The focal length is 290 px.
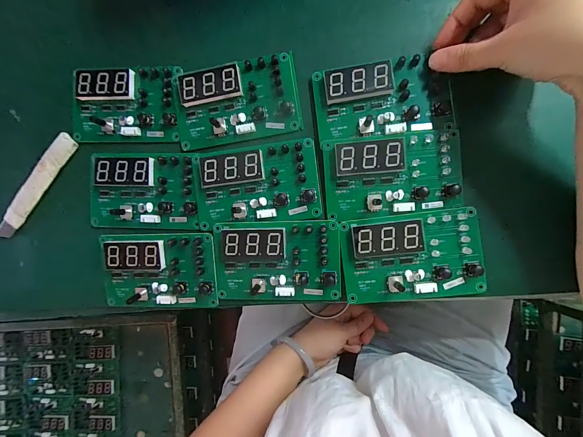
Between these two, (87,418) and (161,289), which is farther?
(87,418)

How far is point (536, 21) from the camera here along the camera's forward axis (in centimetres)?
19.5

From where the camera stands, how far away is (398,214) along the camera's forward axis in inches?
10.36

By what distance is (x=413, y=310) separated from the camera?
43.9cm

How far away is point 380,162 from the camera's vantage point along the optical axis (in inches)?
10.22

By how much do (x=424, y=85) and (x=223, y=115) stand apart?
0.190m

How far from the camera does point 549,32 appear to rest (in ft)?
0.625

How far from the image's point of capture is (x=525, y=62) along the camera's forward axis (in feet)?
0.675

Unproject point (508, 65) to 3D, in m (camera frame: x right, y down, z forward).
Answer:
(0.160, -0.113, 0.214)

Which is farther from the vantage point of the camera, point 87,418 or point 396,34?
point 87,418

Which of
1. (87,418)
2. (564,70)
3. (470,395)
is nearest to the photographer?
(564,70)

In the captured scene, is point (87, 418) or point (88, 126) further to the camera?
point (87, 418)

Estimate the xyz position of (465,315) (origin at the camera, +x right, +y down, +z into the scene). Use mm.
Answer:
(246, 137, 412)

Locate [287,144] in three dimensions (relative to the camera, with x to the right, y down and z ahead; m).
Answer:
(-0.004, -0.071, 0.278)

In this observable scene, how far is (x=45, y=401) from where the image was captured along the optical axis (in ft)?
2.291

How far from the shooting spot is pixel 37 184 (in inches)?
12.44

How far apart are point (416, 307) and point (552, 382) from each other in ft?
1.630

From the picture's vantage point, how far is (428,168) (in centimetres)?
26.2

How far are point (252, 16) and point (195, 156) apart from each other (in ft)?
0.514

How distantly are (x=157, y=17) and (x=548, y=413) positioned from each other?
101.5cm

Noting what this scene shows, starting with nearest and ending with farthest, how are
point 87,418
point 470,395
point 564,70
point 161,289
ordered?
point 564,70 < point 470,395 < point 161,289 < point 87,418

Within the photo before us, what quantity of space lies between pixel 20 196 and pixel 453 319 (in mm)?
559

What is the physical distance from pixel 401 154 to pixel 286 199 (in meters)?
0.111
